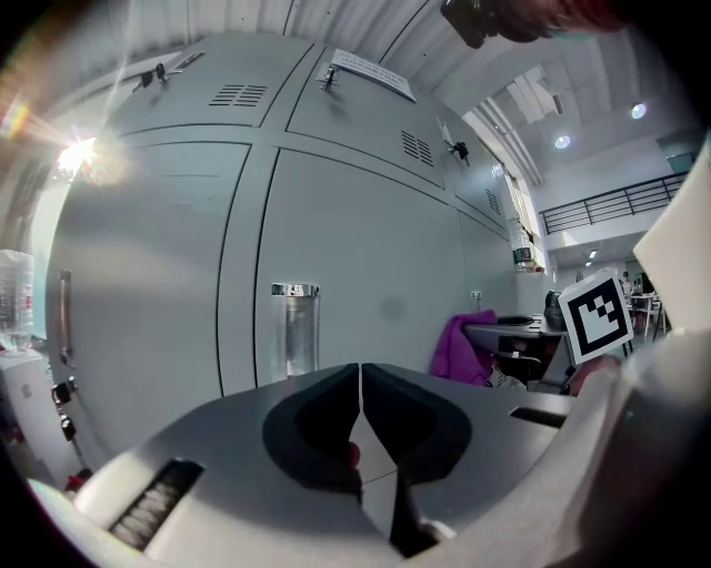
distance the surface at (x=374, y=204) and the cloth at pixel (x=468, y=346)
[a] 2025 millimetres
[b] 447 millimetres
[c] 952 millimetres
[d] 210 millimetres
[d]
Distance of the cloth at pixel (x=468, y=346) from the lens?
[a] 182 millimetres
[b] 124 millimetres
[a]
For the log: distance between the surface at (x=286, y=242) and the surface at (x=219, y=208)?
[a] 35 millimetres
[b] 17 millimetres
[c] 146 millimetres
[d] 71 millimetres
[d]
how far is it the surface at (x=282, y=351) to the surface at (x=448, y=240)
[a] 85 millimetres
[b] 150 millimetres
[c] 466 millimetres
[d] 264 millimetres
[d]
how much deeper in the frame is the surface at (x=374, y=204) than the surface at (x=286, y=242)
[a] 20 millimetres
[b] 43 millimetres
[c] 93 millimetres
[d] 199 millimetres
[b]
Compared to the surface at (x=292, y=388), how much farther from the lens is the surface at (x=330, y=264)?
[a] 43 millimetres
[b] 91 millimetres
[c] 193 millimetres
[b]
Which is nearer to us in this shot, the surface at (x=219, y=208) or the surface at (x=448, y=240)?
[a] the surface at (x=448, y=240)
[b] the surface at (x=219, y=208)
[b]
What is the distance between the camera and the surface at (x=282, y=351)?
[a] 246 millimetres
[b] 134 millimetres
[b]
